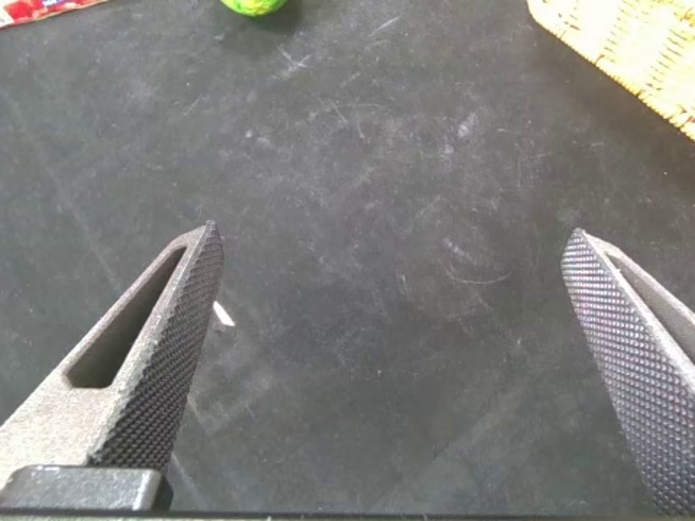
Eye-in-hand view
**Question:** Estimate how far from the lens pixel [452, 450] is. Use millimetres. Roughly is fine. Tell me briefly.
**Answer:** Estimated at 232 mm.

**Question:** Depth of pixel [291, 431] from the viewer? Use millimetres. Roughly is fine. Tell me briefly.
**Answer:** 245 mm, roughly.

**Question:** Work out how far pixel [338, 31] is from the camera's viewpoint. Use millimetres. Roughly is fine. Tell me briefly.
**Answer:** Pixel [338, 31] sits about 319 mm away.

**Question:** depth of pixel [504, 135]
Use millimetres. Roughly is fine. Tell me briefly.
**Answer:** It's roughly 280 mm from the lens.

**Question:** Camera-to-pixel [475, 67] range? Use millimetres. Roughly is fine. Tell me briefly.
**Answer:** That's 296 mm.

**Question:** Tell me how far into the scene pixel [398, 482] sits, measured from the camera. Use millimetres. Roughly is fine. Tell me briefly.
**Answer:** It's 231 mm away.

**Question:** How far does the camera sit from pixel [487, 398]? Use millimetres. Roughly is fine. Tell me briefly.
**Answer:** Close to 237 mm.

